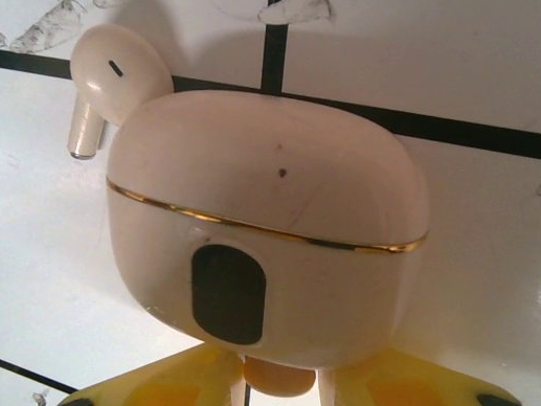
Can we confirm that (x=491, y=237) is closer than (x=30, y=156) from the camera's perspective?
Yes

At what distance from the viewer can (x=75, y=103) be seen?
8.5 cm

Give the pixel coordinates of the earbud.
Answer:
[117, 75]

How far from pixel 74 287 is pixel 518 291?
0.10 metres

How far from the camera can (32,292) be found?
117 mm

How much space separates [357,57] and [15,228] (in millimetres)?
97

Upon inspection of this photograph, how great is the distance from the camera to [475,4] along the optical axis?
0.06 meters

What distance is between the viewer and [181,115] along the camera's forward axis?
6.2 cm

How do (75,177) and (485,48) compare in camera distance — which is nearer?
(485,48)

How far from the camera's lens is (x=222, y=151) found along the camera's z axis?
2.29 inches

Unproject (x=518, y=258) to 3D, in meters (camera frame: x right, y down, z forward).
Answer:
(0.043, 0.010, 0.071)

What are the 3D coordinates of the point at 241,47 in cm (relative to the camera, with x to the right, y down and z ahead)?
(-0.5, -2.7, 7.2)

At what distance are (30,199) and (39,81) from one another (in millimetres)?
31

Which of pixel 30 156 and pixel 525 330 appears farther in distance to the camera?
pixel 30 156

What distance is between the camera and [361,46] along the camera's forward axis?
0.07 meters

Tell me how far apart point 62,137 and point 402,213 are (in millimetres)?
76

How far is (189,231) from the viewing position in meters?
0.06

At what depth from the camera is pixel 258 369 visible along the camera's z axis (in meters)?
0.09
